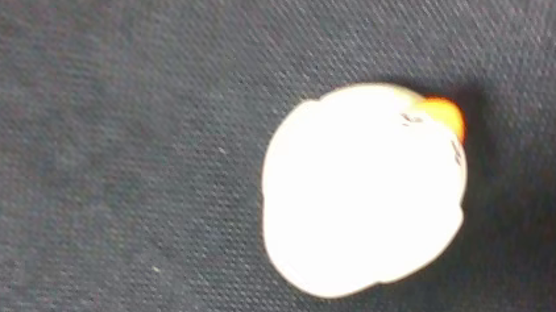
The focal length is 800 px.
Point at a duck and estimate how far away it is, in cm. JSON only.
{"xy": [362, 187], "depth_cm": 15.9}
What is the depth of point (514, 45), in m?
0.188
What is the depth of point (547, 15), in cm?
18.6
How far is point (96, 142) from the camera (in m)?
0.194
